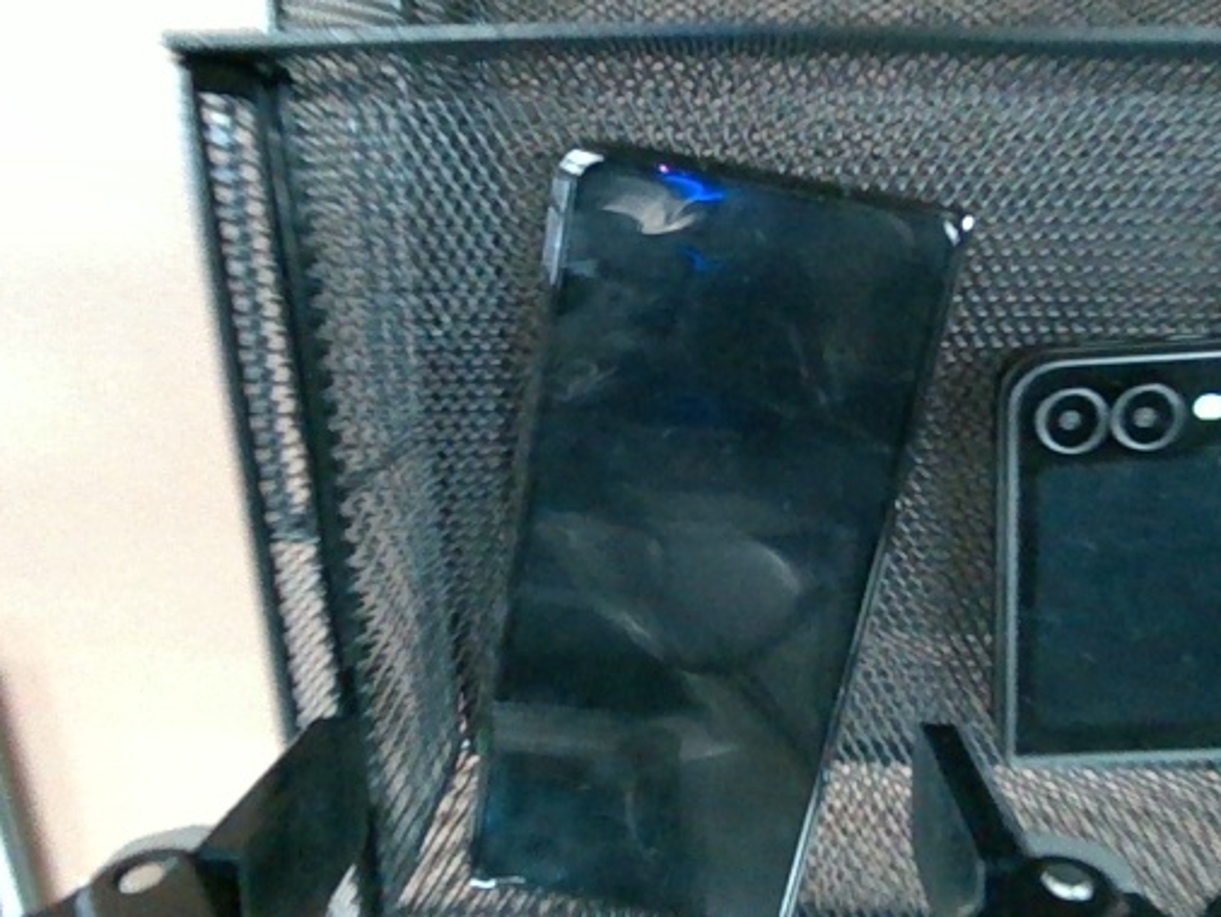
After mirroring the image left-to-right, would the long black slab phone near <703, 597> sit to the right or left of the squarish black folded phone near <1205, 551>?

right

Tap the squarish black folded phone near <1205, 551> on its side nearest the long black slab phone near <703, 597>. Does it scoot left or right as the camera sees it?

right

